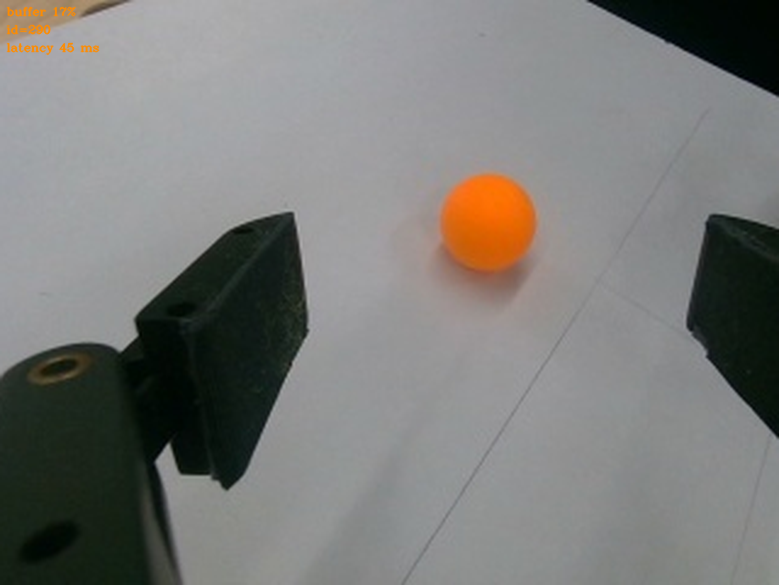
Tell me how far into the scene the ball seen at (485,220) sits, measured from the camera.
The ball seen at (485,220) sits about 0.206m away.

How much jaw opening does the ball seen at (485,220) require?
Around 0.039m, I'd say.

